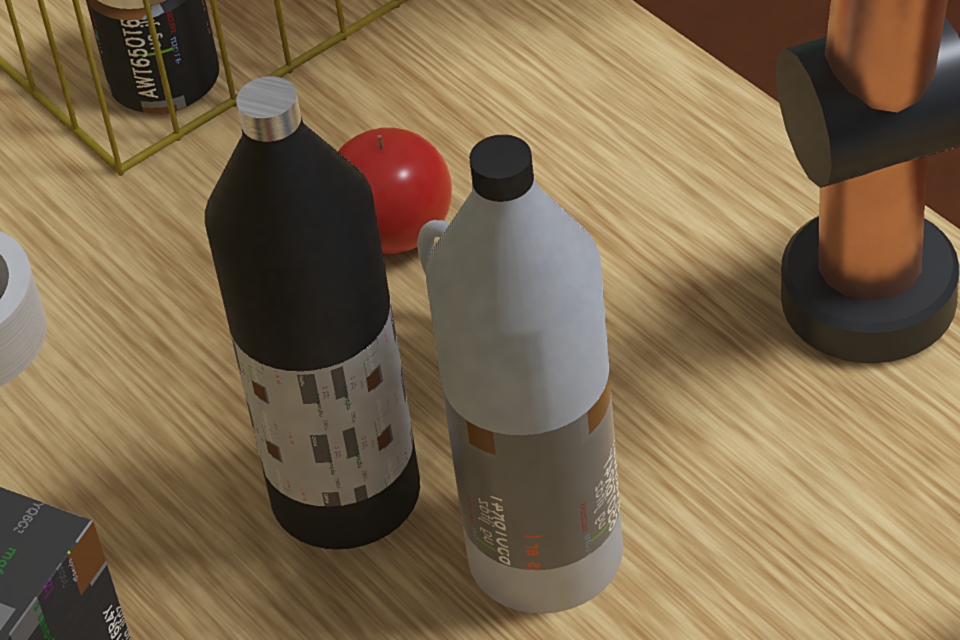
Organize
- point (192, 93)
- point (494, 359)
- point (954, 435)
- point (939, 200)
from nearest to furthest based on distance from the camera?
1. point (494, 359)
2. point (954, 435)
3. point (192, 93)
4. point (939, 200)

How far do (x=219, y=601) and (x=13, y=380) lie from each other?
8.79 inches

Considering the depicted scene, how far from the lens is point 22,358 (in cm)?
160.8

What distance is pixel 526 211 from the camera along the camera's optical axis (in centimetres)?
126.8

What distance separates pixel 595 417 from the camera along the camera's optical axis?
1.361 meters

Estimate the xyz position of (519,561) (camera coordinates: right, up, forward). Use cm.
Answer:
(2.1, -13.1, 142.5)

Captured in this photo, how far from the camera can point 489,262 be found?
4.186ft

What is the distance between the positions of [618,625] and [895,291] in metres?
0.267

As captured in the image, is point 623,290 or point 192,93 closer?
point 623,290

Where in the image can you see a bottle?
[312, 327]

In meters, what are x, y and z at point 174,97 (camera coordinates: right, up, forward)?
(-0.202, 0.147, 1.744)

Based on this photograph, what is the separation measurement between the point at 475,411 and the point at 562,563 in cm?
12.9

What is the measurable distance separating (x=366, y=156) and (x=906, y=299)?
0.338 m

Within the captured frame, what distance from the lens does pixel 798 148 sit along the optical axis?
1.486m

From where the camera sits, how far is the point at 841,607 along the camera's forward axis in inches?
56.83

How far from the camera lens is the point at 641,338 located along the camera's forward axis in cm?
158.8

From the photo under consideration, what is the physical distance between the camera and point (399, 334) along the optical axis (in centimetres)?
160.7

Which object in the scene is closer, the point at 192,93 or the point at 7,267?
the point at 7,267
